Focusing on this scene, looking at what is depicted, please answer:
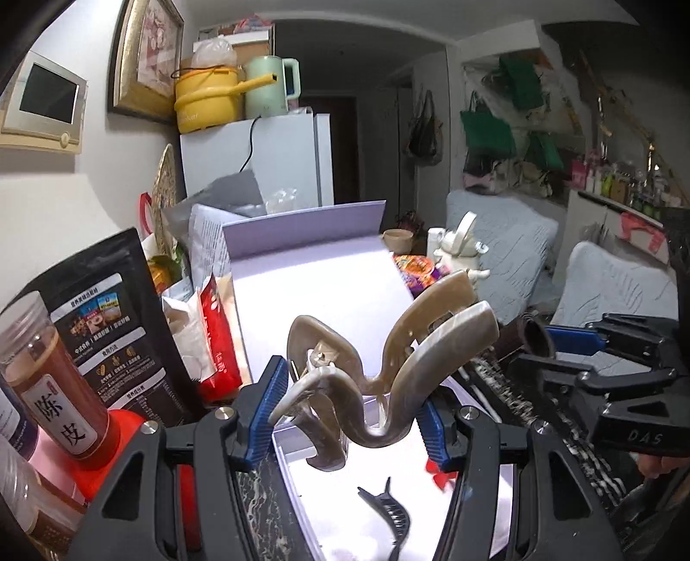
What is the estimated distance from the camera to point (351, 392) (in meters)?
0.09

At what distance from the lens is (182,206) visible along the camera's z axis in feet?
1.29

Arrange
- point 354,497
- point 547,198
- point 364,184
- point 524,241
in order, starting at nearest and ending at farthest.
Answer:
point 354,497
point 524,241
point 547,198
point 364,184

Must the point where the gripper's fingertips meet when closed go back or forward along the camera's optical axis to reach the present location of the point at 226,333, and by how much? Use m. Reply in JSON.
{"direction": "forward", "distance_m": 0.140}

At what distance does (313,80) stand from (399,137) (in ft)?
4.41

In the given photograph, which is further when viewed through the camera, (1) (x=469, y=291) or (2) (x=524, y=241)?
(2) (x=524, y=241)

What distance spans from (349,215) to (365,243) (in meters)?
0.05

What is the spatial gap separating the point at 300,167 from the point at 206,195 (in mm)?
487

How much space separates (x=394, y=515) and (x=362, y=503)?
4.0 centimetres

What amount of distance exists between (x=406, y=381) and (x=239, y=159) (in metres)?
0.85

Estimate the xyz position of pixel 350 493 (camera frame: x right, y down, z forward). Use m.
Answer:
(0.007, 0.214, 0.223)

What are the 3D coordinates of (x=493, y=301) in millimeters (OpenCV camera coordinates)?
(430, 27, 673)

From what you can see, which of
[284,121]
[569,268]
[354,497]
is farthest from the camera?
[284,121]

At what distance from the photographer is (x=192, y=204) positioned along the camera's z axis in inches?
15.56

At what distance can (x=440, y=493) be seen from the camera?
0.21 m

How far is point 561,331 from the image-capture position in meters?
0.13

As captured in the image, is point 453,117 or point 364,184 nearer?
point 453,117

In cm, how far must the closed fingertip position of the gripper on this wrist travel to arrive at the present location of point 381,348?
18.4

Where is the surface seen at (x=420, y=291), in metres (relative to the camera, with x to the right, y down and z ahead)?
(0.119, 0.000, 0.397)

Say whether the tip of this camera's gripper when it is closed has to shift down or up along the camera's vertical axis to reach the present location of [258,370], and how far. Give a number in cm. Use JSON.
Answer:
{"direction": "down", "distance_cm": 5.0}

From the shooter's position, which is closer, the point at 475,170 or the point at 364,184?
the point at 475,170

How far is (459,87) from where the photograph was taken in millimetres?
1329

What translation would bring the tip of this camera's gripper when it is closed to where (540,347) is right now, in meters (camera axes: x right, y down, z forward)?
(0.129, 0.002, 0.005)

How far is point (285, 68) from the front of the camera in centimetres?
67.1

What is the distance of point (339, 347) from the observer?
0.374 feet

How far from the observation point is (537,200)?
172.5cm

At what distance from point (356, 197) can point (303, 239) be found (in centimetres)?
360.6
